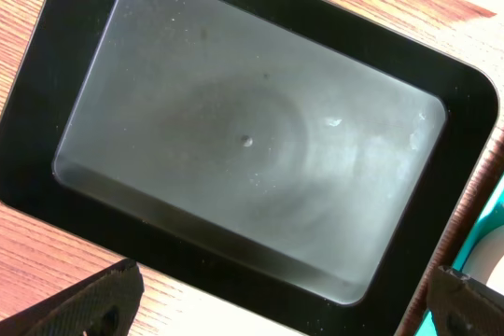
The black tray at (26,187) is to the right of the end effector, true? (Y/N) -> N
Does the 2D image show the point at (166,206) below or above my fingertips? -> above
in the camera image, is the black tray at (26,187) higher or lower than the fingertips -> higher
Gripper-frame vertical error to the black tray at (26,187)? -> 2.7 cm down
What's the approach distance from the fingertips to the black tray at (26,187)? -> 10.4 cm
